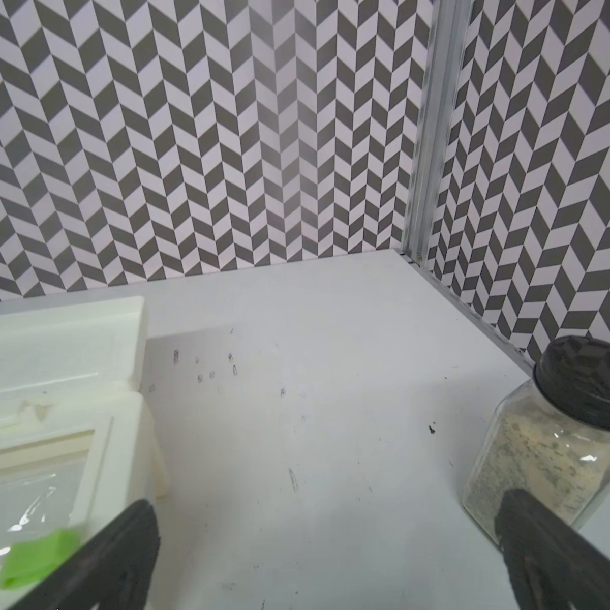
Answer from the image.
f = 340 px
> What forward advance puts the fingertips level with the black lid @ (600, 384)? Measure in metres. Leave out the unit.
0.06
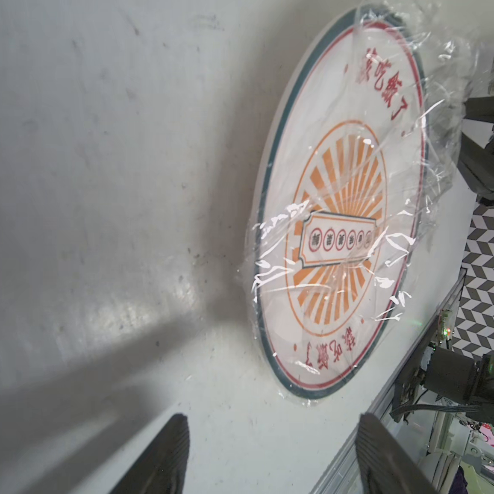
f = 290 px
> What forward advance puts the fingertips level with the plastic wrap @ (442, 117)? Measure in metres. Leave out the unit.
0.15
